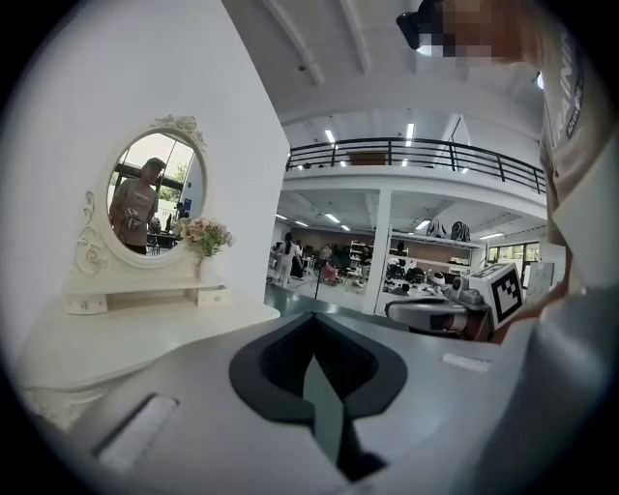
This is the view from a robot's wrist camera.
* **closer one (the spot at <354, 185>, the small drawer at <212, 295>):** the small drawer at <212, 295>
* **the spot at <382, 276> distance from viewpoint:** 241 cm
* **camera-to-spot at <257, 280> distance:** 115 cm
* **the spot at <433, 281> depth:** 212 cm
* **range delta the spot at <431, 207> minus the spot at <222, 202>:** 225 cm
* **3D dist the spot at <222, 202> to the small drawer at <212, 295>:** 53 cm
